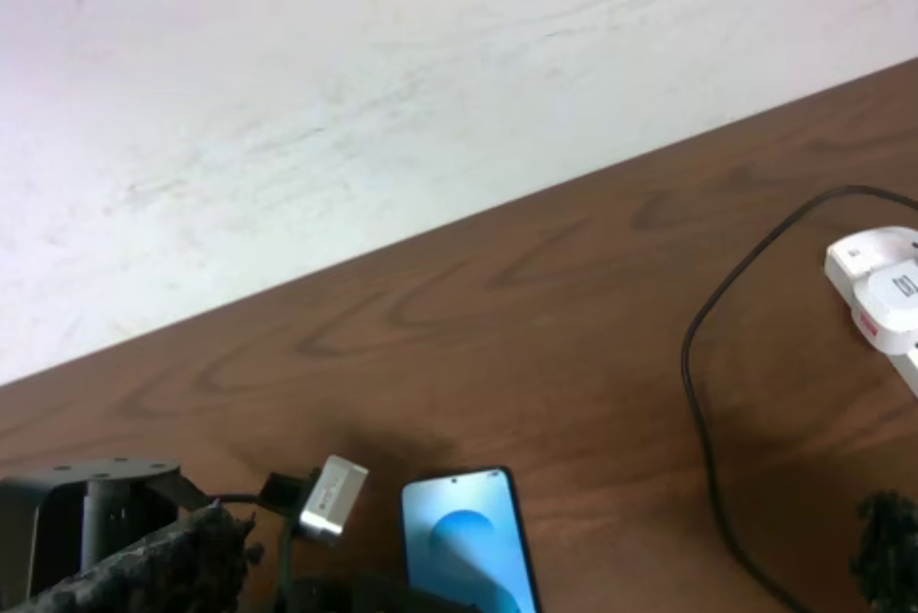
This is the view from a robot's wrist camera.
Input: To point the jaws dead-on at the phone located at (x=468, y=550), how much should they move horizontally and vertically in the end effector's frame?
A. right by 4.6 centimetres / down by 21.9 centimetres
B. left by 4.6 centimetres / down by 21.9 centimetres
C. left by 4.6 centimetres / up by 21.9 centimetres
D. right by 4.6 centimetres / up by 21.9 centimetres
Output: B
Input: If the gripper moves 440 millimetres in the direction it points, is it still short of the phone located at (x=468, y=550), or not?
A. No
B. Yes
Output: A
